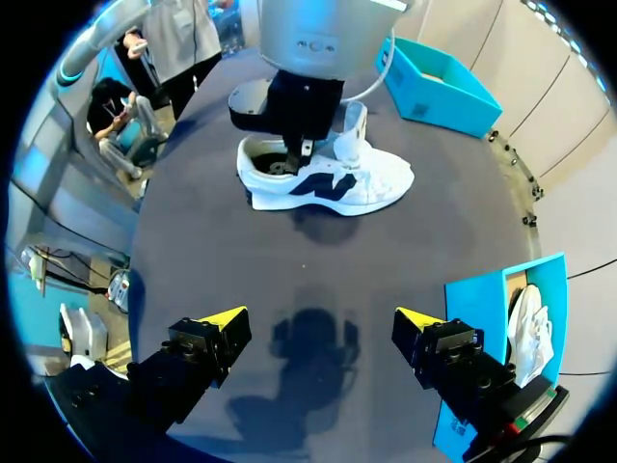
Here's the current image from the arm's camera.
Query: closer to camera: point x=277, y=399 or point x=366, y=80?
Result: point x=277, y=399
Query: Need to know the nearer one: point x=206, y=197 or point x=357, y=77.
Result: point x=206, y=197
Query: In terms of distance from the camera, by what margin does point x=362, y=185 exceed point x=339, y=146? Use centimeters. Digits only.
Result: 7.7
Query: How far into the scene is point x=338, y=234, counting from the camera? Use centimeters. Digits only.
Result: 33.1
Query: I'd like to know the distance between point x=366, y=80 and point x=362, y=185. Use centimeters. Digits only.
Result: 45.7
